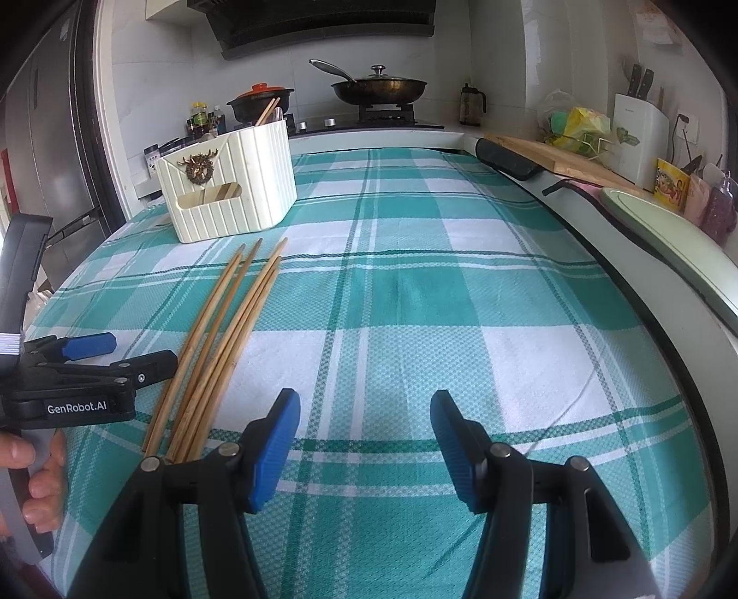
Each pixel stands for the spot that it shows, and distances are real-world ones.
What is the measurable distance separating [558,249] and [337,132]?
2.118ft

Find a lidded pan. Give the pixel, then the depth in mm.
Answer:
(377, 89), 648 mm

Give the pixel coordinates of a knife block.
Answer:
[639, 138]

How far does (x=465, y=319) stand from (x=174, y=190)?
1.148ft

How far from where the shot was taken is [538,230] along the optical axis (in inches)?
11.09

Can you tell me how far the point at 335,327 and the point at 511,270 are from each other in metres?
0.160

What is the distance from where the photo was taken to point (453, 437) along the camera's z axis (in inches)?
3.32

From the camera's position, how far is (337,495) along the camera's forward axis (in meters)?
0.108

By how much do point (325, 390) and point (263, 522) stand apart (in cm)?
7.9

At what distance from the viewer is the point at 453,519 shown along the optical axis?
0.095 meters

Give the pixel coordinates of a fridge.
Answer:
[50, 138]

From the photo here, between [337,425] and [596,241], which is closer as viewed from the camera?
[337,425]

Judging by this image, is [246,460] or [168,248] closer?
[246,460]

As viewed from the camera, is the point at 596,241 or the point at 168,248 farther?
the point at 168,248

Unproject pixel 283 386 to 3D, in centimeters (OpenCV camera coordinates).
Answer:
(-4.6, 3.9, 15.4)

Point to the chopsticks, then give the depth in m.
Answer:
[230,337], 0.181 m

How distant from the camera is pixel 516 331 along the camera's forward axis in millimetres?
170

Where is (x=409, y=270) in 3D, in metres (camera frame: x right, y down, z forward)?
(0.037, -0.040, 0.228)

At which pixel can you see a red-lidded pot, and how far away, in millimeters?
(260, 99), 691 millimeters

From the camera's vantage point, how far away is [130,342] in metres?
0.186

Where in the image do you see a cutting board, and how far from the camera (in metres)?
(552, 161), 0.271 metres

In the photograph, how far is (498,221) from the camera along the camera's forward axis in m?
0.295

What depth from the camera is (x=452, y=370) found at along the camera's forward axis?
0.153 m
